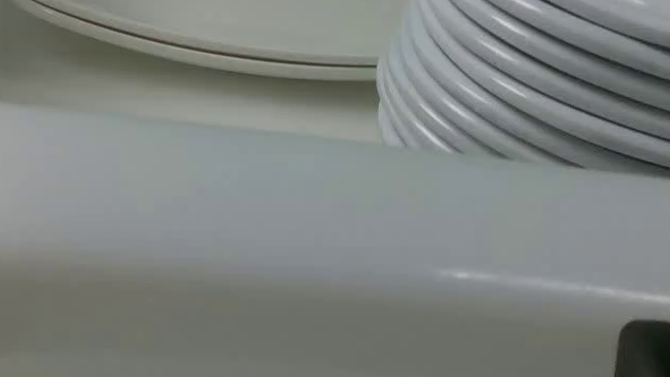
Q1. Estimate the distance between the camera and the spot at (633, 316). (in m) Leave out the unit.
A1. 0.120

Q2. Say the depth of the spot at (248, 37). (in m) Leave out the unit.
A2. 0.395

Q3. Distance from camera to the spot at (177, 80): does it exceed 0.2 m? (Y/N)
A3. Y

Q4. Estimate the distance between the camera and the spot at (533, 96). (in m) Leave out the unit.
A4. 0.195

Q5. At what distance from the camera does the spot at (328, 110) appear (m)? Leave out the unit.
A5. 0.401

